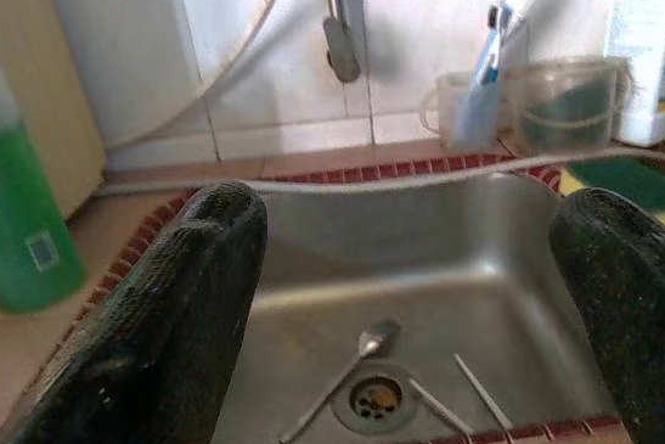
(1) To drag a cursor across this photo from the sponge to the drain, which way would you move the mouse, left or right?
Solution: left
(2) If I put my fingers on the left side of the drain, from the camera's view, are they between the drain and the sponge?
Solution: no
